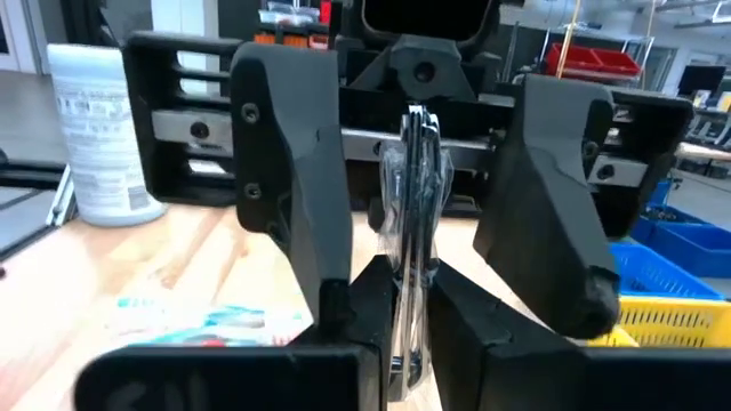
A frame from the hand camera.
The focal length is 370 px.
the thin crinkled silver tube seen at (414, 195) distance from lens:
0.09 meters
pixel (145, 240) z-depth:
0.44 meters
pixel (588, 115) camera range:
0.11 meters
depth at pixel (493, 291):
0.42 meters
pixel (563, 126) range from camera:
0.10 meters
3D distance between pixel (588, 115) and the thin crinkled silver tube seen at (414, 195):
0.06 meters
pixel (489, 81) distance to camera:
0.13 meters
